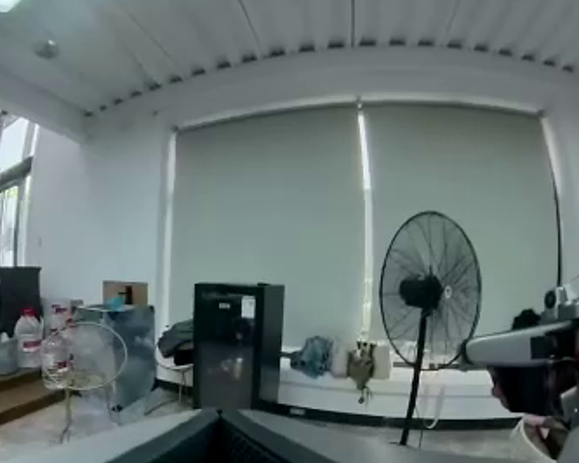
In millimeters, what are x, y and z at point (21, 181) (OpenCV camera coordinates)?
(-4466, -1120, 3093)

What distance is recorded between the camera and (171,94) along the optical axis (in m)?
2.313

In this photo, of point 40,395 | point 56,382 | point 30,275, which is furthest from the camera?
point 30,275

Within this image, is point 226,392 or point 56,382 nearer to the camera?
point 226,392

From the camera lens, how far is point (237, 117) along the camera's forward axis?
2.482 m

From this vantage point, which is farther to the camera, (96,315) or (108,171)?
(108,171)

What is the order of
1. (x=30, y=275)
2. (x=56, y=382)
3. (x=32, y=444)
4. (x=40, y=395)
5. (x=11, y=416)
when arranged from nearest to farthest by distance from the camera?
(x=32, y=444)
(x=11, y=416)
(x=40, y=395)
(x=56, y=382)
(x=30, y=275)

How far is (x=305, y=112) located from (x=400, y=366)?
2.288 m

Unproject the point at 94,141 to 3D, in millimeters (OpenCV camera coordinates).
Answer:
(-2184, -1166, 2524)

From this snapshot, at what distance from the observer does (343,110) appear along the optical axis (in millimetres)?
2367

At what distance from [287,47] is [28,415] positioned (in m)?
3.595

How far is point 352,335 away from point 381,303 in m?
0.708

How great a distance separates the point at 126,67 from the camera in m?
1.950

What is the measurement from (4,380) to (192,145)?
9.191 feet

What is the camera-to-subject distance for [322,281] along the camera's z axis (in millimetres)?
2159

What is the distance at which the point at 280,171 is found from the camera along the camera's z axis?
2.351 meters

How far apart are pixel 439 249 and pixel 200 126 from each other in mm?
2329

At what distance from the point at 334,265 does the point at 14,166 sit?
18.264ft

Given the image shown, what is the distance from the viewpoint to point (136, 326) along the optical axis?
1.787 meters

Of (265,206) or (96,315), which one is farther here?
(265,206)

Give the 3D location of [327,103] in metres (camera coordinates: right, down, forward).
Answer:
(0.370, -1.134, 2.361)

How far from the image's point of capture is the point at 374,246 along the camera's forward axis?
2.156 metres

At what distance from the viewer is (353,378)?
1758mm
